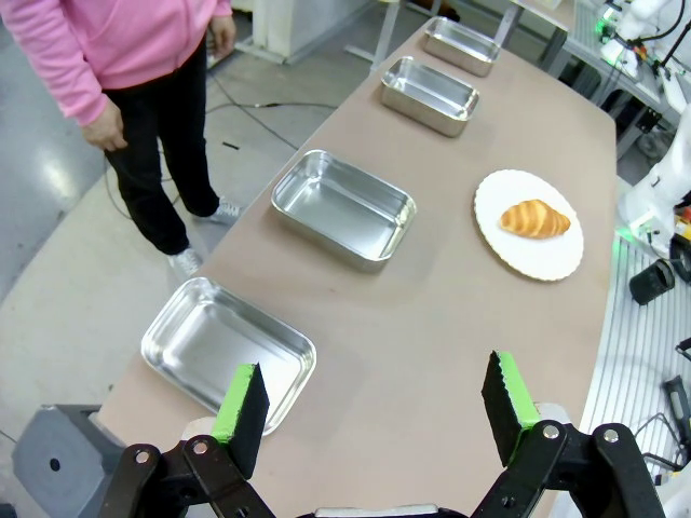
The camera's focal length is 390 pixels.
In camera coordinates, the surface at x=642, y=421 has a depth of 0.644 m.
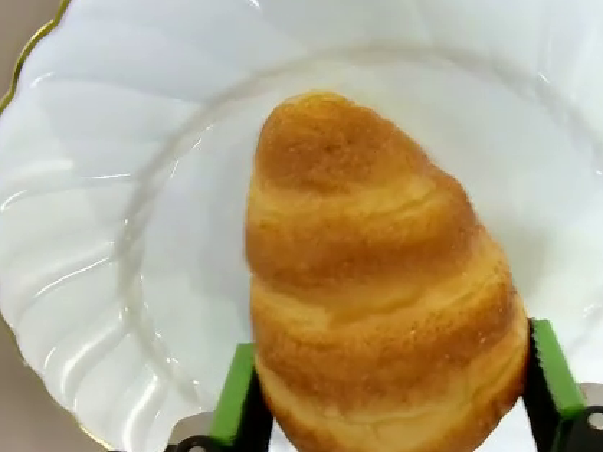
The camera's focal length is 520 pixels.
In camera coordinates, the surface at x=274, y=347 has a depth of 0.108 m.
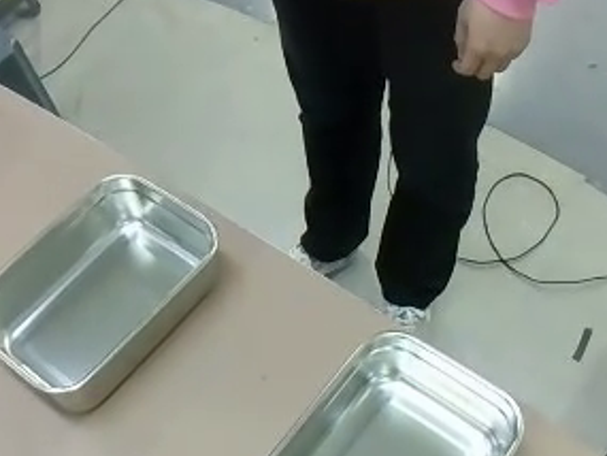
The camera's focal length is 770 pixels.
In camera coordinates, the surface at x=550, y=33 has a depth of 2.276 m.
